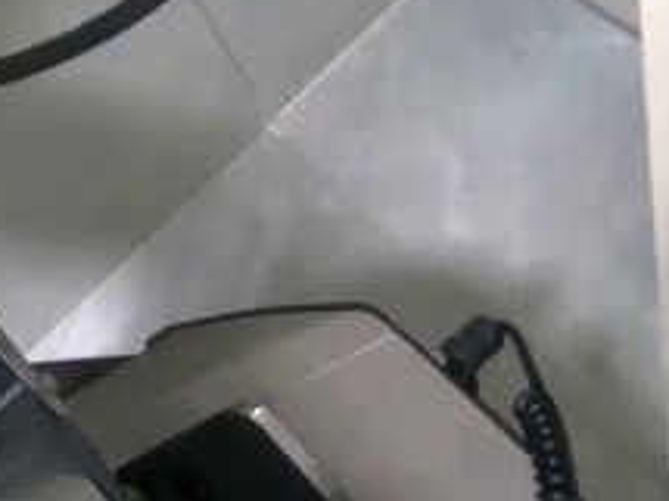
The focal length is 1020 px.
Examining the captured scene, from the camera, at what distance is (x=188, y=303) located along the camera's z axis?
0.972 meters

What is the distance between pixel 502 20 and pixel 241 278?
329 mm

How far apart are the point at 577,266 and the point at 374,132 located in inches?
9.10

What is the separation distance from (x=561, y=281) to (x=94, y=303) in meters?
0.455

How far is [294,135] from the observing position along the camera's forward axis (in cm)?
99.6

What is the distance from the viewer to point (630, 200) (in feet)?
2.811

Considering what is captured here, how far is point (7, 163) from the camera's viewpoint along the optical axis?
0.862 m

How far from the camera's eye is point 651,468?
2.503ft

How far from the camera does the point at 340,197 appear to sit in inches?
37.43

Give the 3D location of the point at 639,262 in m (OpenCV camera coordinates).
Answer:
(0.238, 0.012, 0.837)

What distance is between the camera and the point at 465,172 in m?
0.916

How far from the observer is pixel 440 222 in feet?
2.968

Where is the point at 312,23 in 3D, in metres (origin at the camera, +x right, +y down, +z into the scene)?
(-0.023, -0.207, 0.973)

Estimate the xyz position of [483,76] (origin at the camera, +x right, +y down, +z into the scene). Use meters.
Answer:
(0.129, -0.152, 0.947)

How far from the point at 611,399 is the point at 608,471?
0.056 meters

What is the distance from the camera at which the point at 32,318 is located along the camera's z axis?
0.997 m
